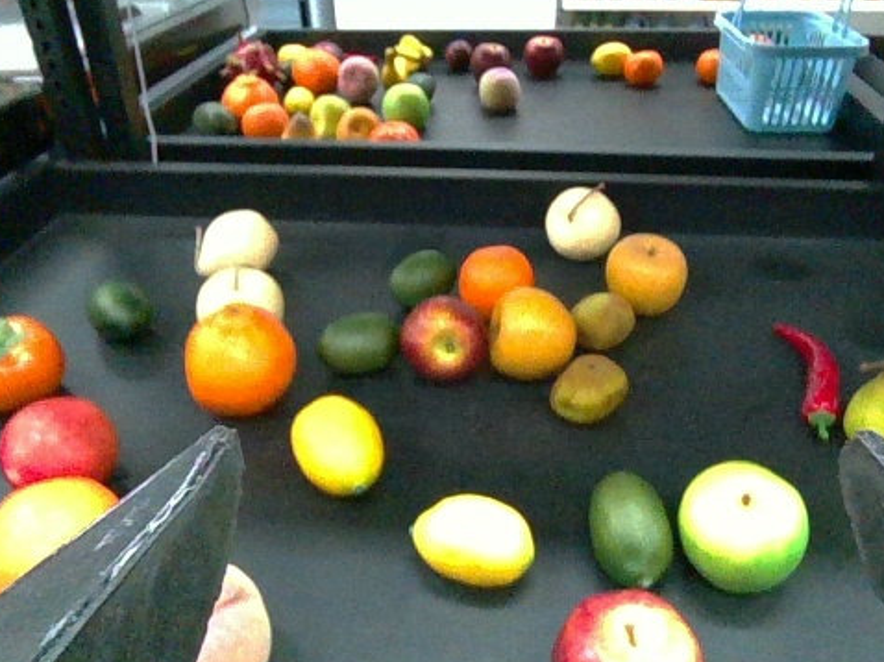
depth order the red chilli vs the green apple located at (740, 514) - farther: the red chilli
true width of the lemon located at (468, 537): 8.4 cm
